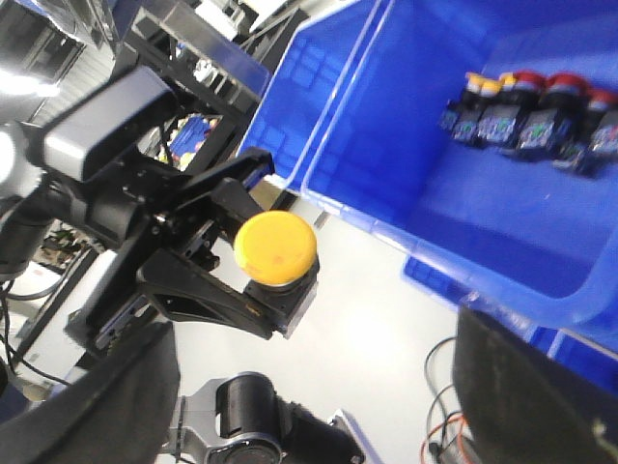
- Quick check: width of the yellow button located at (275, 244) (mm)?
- 37 millimetres
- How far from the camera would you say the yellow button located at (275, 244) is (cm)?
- 21.7 centimetres
